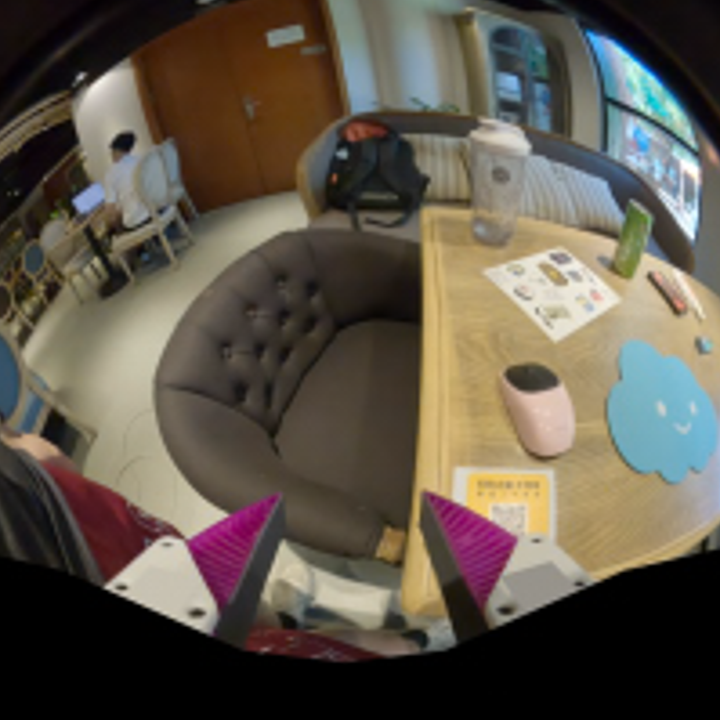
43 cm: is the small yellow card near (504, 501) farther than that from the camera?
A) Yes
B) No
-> B
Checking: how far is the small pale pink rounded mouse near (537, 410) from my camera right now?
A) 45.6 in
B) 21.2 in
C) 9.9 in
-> C
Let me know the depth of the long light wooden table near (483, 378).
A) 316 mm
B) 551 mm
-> A
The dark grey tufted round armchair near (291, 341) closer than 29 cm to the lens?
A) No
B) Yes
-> A
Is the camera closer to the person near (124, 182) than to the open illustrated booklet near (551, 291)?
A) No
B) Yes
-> A
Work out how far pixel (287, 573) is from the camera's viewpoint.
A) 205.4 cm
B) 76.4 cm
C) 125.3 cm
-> B
